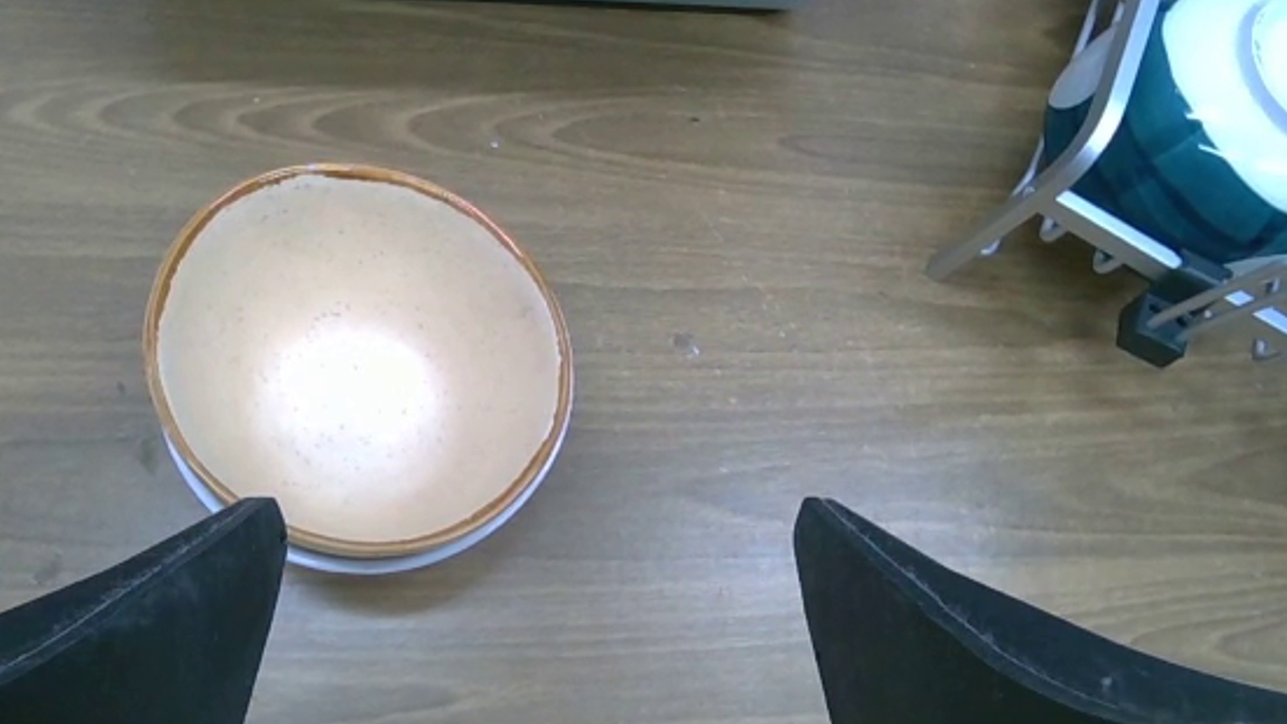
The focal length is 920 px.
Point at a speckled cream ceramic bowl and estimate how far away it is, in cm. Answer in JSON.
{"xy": [360, 346], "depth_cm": 29.7}
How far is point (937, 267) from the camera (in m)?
0.369
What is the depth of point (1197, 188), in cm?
30.0
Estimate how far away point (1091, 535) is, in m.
0.354
